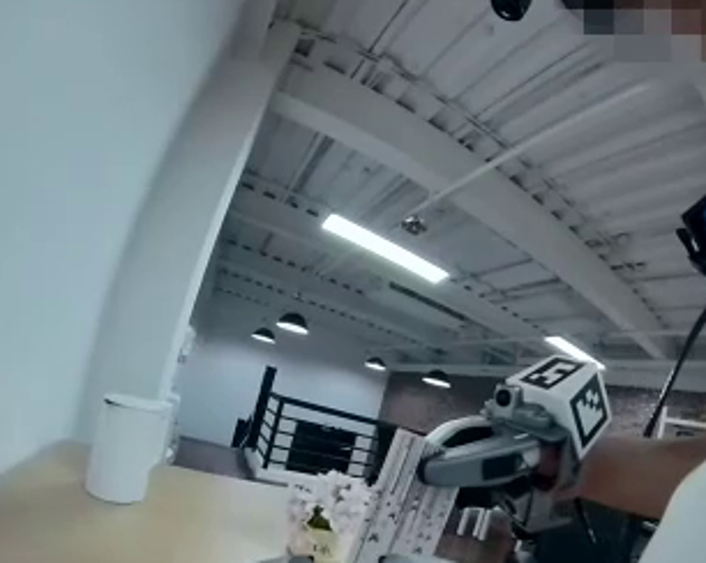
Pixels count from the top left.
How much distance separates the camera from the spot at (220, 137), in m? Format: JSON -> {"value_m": 1.56}
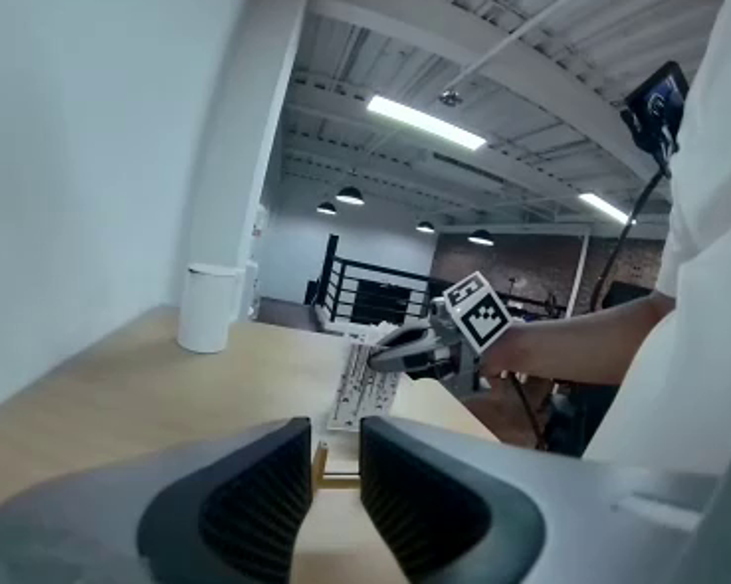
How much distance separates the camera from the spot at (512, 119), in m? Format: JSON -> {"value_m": 2.91}
